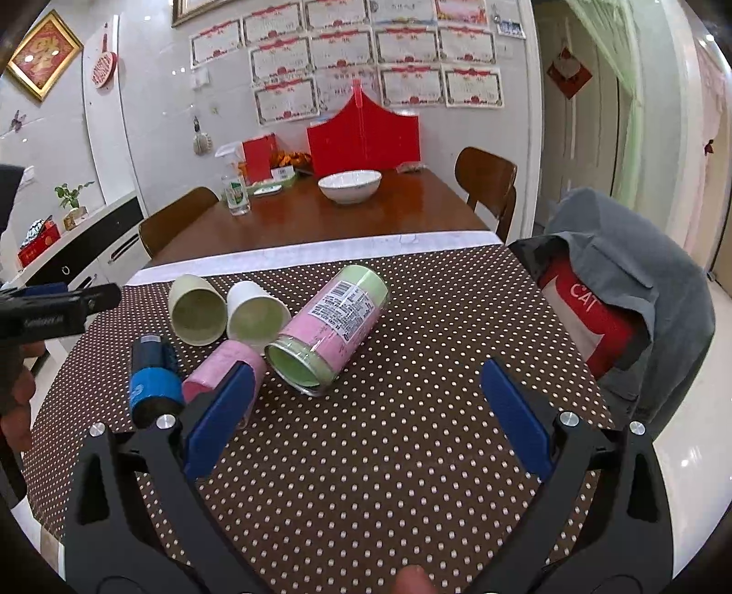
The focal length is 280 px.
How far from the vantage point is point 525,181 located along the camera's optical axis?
1.22 meters

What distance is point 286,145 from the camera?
112.3 centimetres

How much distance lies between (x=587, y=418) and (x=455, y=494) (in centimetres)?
14.2

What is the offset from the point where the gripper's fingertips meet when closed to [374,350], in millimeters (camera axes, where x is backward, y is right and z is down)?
(-166, 5, 36)

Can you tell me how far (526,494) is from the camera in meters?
0.14

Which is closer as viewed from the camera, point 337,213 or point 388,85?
point 337,213

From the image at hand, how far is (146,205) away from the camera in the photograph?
1230 mm

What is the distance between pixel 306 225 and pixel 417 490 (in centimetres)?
55.5

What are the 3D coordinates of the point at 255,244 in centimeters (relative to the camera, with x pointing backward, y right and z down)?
(-56.4, -23.7, -8.1)

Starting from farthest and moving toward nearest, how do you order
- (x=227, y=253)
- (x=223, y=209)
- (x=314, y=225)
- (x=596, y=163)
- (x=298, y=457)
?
(x=596, y=163) → (x=223, y=209) → (x=314, y=225) → (x=227, y=253) → (x=298, y=457)

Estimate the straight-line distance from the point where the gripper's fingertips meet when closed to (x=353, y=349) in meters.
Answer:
0.13

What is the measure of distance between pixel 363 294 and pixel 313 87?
111.9 centimetres

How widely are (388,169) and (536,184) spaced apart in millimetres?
830

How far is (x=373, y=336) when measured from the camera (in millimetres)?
311

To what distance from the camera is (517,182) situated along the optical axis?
1.22 metres

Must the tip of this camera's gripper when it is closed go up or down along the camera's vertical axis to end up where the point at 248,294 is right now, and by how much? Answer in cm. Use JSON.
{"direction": "up", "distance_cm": 2.3}

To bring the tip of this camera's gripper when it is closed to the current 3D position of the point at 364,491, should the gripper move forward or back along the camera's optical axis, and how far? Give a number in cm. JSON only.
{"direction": "forward", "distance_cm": 4.3}

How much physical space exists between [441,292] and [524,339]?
0.422ft

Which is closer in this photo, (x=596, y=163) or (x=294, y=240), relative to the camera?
(x=294, y=240)

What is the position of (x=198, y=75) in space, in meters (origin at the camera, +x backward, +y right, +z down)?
(-0.875, -0.799, -0.978)

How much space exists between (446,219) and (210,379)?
0.51m

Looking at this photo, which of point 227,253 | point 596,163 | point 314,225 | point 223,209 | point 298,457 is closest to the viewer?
point 298,457

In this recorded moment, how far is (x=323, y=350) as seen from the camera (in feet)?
0.75

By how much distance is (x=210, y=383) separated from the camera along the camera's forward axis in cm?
19.6

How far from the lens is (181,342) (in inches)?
12.96

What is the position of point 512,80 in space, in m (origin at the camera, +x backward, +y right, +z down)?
(-0.926, 0.667, -0.935)

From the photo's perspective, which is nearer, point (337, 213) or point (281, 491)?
point (281, 491)
